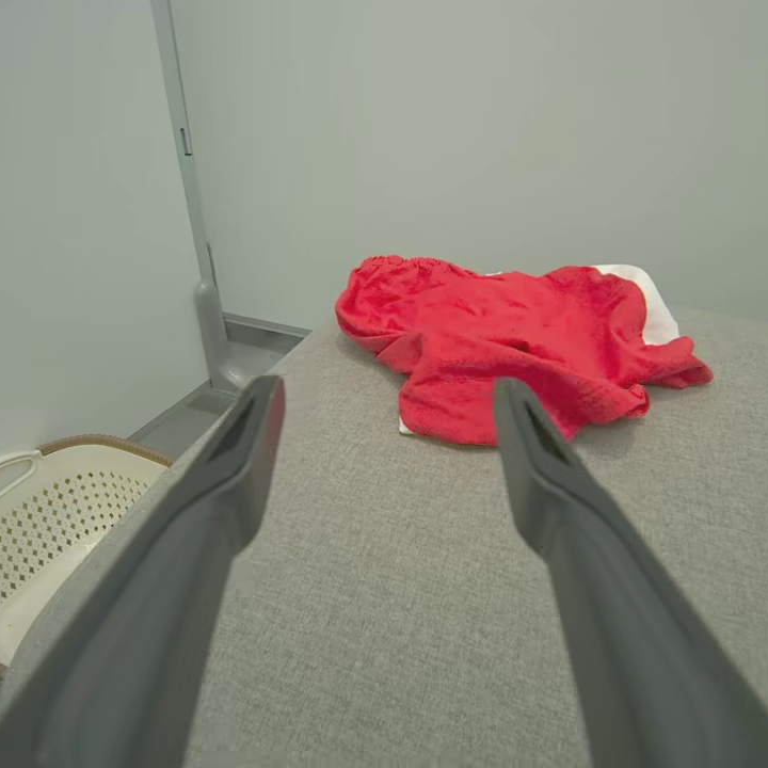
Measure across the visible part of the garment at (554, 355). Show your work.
Real size ≈ 22.0 cm
Endpoints: (364, 347), (702, 362)
Size in the image = √((702 − 364)² + (362 − 347)²) = 338 px
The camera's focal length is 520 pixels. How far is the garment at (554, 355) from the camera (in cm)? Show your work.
Depth = focal length × real size ÷ size in the image = 520 × 22.0 ÷ 338 = 33.8 cm
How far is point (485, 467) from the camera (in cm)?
28.4
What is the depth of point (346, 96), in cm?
77.5
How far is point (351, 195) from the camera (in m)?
0.85
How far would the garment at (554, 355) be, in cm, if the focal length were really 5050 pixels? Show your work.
Depth = focal length × real size ÷ size in the image = 5050 × 22.0 ÷ 338 = 328.7 cm
